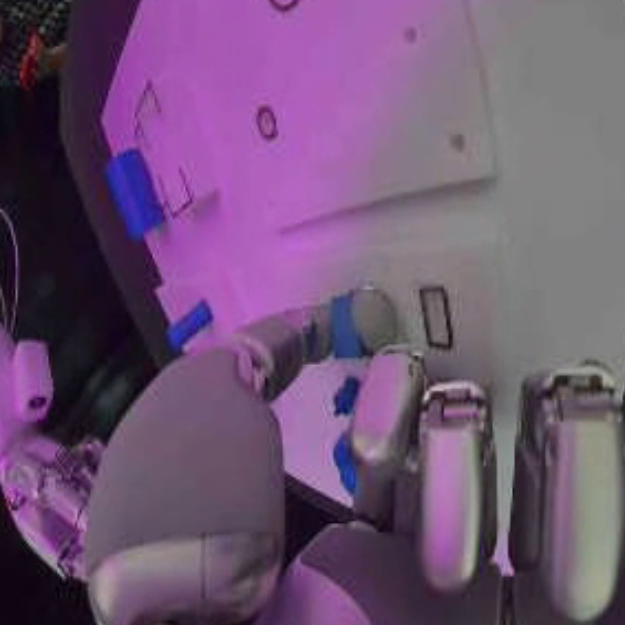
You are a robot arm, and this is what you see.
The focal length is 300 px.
- the point at (363,168) distance from viewpoint: 0.11 metres.
- the point at (433,239) range from camera: 0.10 metres.
- range the point at (433,239) to the point at (425,51): 0.05 metres.
- range to the point at (191,241): 0.24 metres.
- the point at (142,219)/the point at (157,140) closer to camera: The point at (157,140).
